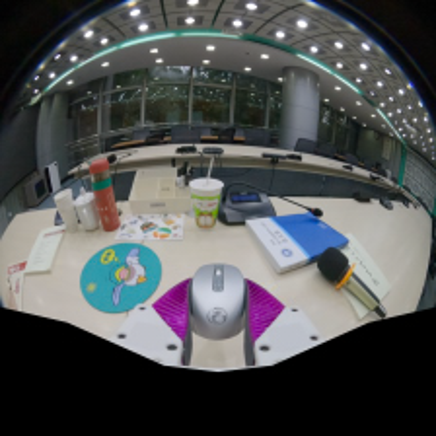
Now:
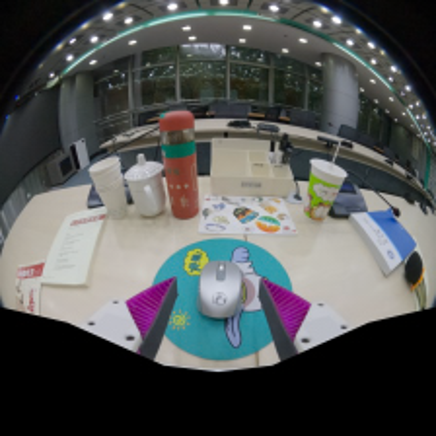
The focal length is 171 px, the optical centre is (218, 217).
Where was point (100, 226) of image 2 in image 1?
[60, 237]
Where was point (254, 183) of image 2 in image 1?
[159, 204]
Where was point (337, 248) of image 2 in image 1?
[218, 248]
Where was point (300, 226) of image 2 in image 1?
[188, 233]
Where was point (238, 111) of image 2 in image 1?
[194, 135]
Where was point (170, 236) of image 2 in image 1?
[98, 242]
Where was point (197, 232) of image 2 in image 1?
[114, 239]
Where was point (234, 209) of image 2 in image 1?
[142, 223]
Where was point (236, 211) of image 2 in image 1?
[143, 224]
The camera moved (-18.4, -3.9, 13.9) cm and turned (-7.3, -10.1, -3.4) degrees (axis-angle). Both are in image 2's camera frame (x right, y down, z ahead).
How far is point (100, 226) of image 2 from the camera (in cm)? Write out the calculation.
Match in image 1: (60, 237)
Lens distortion: too large to triangulate
Depth ≈ 33.8 cm
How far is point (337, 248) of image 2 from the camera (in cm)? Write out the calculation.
Match in image 1: (218, 248)
Lens distortion: too large to triangulate
Depth ≈ 29.8 cm
